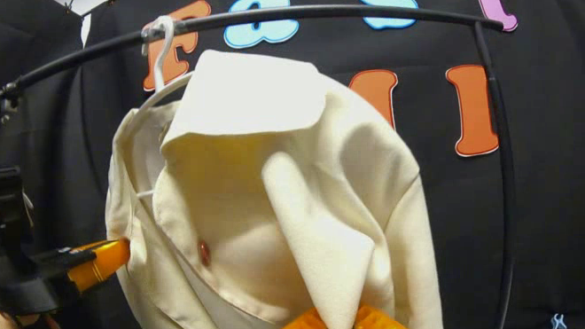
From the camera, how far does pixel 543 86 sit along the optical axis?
2.271ft

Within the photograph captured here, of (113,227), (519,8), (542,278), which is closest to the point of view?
(113,227)

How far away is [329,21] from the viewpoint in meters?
0.774

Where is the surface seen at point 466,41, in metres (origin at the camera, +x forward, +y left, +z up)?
(0.717, -0.554, 0.467)

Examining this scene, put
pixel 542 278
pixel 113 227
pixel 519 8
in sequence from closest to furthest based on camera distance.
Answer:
pixel 113 227, pixel 519 8, pixel 542 278

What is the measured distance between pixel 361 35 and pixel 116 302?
1338 millimetres

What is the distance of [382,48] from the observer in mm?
753

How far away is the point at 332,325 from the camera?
4.16 inches

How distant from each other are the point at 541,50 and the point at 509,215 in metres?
0.910

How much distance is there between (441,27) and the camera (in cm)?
72.2

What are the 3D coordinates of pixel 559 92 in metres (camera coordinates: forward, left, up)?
(0.681, -0.999, 0.321)

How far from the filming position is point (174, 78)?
863 millimetres

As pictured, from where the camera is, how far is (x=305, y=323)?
0.377ft

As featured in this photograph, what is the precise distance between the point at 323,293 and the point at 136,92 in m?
1.044

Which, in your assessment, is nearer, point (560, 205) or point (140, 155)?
point (140, 155)

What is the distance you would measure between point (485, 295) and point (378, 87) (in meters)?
0.980

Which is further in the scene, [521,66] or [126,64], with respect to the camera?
[126,64]

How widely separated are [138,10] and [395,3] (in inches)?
39.49

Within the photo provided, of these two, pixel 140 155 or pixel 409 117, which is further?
pixel 409 117

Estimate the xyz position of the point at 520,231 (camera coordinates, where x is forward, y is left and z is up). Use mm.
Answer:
(760, -822, -288)

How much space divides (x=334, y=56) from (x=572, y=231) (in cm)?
125.8

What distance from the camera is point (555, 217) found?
0.733m

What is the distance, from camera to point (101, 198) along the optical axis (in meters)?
0.893
